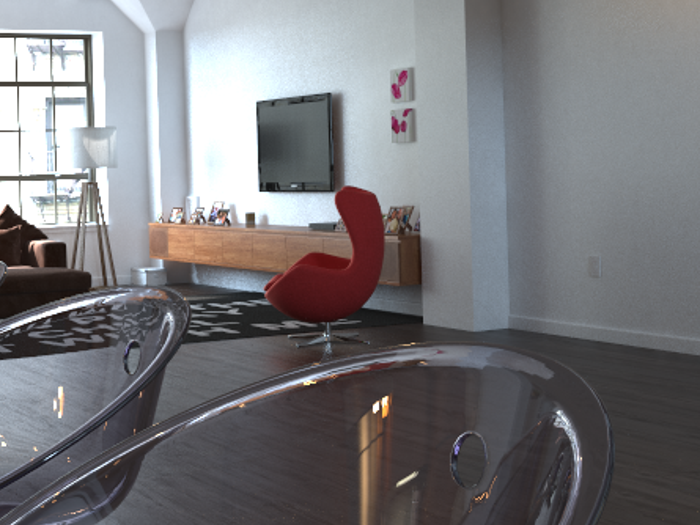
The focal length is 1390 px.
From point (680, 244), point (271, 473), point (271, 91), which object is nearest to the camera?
point (271, 473)

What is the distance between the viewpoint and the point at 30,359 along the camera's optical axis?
1.65m

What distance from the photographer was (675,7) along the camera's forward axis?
810 cm

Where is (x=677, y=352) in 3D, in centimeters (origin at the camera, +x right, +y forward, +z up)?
(188, 825, -52)

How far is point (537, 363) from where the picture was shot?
37.2 inches

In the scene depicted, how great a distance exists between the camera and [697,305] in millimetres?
8128

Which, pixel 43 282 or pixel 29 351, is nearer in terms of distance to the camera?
pixel 29 351

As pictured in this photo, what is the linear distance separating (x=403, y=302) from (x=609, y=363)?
9.94 ft

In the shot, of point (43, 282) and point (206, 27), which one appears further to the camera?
point (206, 27)

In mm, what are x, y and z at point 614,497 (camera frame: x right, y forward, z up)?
(883, 4814, -785)

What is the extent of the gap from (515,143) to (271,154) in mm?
3352

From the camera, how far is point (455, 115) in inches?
374

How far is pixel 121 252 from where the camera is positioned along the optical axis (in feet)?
45.9

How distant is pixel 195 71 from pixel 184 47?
35 cm

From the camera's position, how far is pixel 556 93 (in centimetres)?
905

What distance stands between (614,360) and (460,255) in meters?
1.83

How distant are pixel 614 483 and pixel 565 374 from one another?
424 centimetres

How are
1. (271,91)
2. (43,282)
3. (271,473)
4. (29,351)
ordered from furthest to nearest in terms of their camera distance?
(271,91), (43,282), (29,351), (271,473)

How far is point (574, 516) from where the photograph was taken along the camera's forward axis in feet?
2.46

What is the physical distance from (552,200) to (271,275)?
4.00m

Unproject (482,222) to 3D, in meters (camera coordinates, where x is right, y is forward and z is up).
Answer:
(0.88, 9.47, 0.27)

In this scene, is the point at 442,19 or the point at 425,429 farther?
the point at 442,19

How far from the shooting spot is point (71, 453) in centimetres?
126
